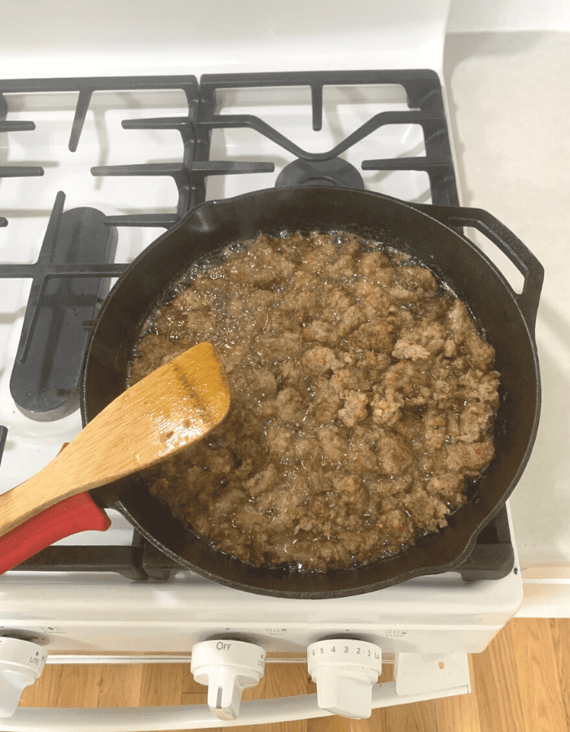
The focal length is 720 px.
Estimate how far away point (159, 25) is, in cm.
60.2
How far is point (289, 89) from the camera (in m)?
0.594
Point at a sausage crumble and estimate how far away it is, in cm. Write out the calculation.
Location: (326, 402)
Edge pixels: (284, 236), (366, 561)
Apparent size = sqrt((366 - 284)^2 + (561 - 236)^2) = 335 px
Real size: about 23.1 cm
Depth = focal length * real size / apparent size = 720 * 23.1 / 335 = 49.6 cm
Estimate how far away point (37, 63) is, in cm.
62.0
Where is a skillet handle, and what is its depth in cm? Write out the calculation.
Location: (504, 246)
Edge pixels: (414, 203), (540, 294)
Apparent size = sqrt((540 - 414)^2 + (294 - 203)^2) = 155 px
Real size: about 10.3 cm
Depth = focal length * real size / apparent size = 720 * 10.3 / 155 = 47.8 cm
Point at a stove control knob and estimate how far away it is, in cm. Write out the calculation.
Location: (344, 675)
Edge pixels: (335, 640), (357, 718)
Apparent size = sqrt((357 - 335)^2 + (718 - 640)^2) = 81 px
Real size: about 4.9 cm
Depth = focal length * real size / apparent size = 720 * 4.9 / 81 = 43.6 cm
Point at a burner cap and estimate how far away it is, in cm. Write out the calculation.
Location: (320, 174)
Edge pixels: (279, 174), (360, 174)
Apparent size = 360 - 279 = 81 px
Real size: about 6.3 cm
Depth = focal length * real size / apparent size = 720 * 6.3 / 81 = 56.0 cm
